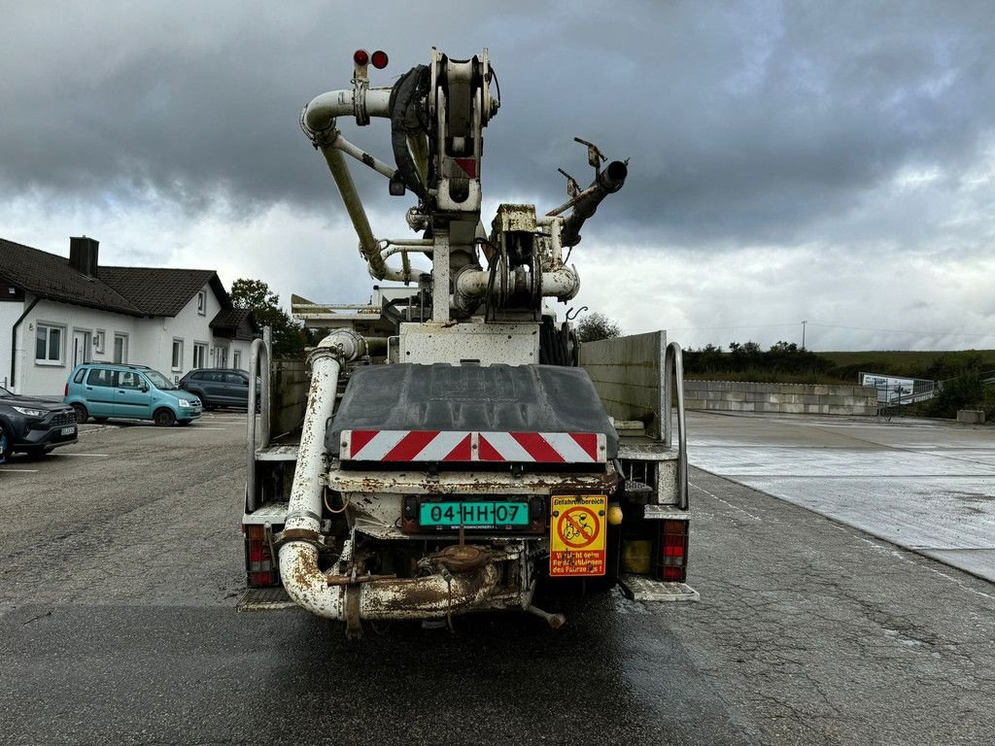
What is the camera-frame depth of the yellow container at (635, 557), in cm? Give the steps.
Edge pixels: (637, 539), (637, 575)
True size parallel to the image plane ≈ 19.1 cm
Size in pixels = 575 - 539 = 36 px
Focal length ≈ 790 px
Depth = focal length · true size / size in pixels = 790 · 19.1 / 36 = 419.1 cm
